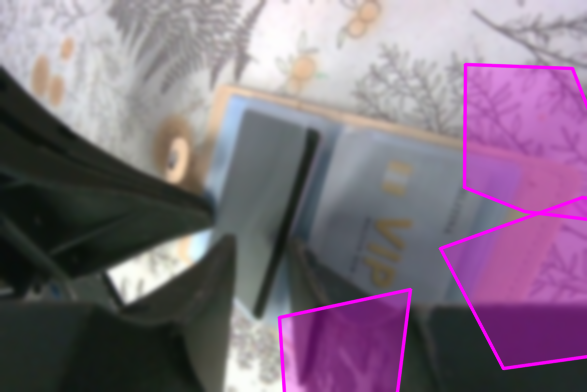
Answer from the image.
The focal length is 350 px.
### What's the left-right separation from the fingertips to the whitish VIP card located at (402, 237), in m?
0.052 to the right

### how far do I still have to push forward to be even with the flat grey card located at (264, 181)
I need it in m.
0.035

